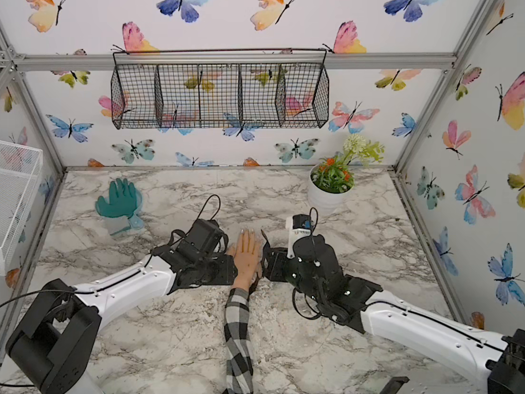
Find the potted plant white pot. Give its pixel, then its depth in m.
(332, 179), 1.000 m
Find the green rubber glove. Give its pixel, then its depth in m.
(126, 199), 1.141 m
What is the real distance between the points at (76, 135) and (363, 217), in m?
0.95
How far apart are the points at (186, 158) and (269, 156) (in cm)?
29.1
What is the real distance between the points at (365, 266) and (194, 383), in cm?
55.2
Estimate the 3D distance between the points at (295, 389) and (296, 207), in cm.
52.6
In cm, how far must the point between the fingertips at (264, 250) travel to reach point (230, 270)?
9.8
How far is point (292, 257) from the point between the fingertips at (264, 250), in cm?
10.7
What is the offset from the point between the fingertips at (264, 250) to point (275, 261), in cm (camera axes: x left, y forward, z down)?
-0.6, -11.0, 0.6
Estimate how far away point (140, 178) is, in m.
1.21
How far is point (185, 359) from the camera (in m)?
0.84
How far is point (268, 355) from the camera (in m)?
0.85
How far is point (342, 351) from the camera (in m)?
0.85
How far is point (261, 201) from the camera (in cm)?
115.1
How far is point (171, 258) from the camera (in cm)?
64.1
